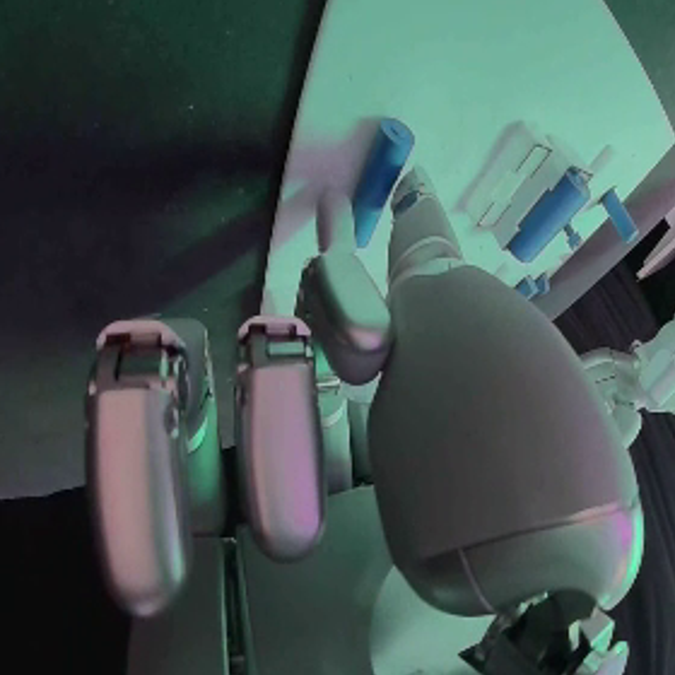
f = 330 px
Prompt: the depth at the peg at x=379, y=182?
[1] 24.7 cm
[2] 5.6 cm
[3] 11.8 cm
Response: [3] 11.8 cm

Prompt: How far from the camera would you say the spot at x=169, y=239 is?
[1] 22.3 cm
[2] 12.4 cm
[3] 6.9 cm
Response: [2] 12.4 cm

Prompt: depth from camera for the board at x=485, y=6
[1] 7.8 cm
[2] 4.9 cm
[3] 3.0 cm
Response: [1] 7.8 cm

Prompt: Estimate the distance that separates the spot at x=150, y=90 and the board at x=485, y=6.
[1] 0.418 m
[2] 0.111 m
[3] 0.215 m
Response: [2] 0.111 m

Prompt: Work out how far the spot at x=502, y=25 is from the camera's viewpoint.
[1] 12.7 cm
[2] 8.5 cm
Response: [2] 8.5 cm

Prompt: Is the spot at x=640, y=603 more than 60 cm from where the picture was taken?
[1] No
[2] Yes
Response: [2] Yes

